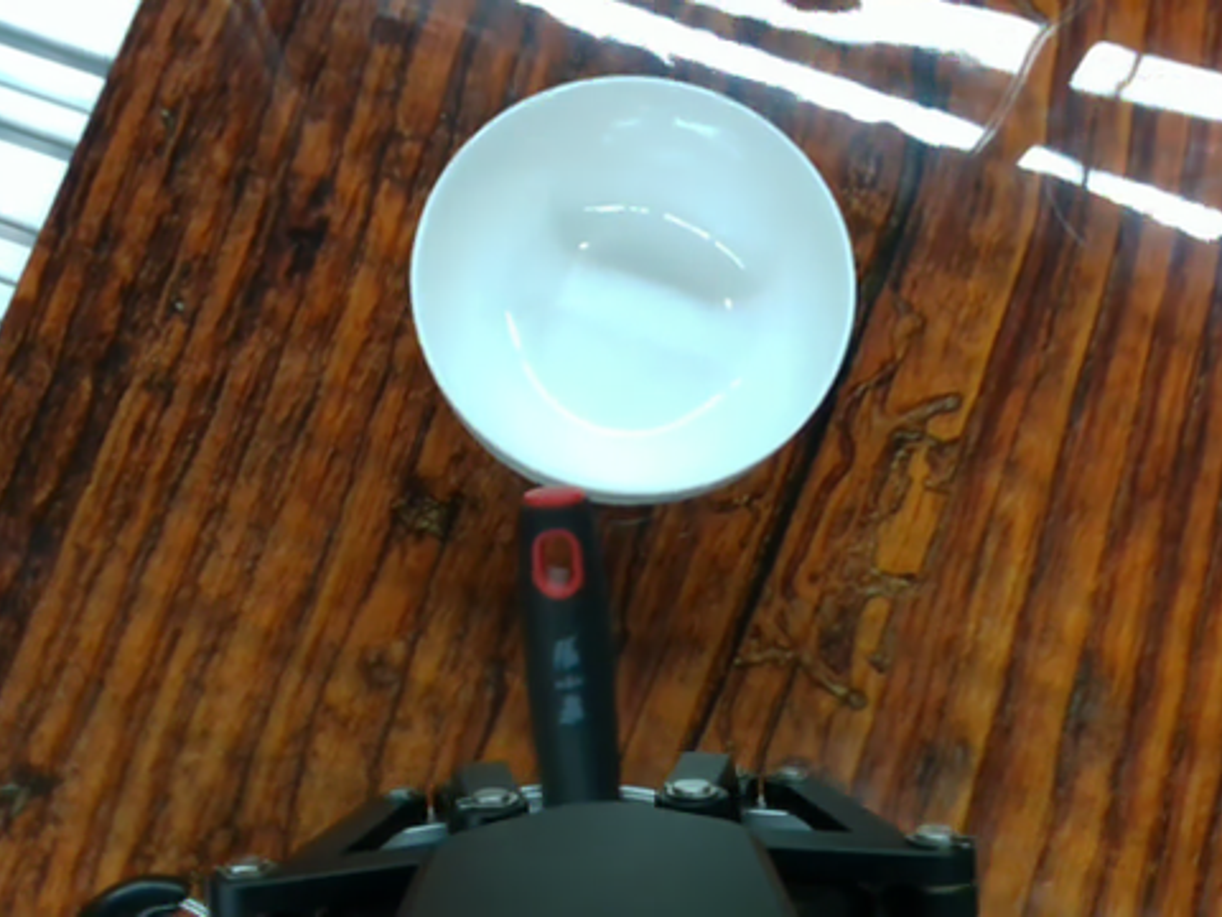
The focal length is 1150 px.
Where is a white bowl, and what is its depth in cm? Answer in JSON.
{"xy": [632, 281], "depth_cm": 46.4}
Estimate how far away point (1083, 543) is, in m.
0.462
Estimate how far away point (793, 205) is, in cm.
42.2
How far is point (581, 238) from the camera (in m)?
0.460
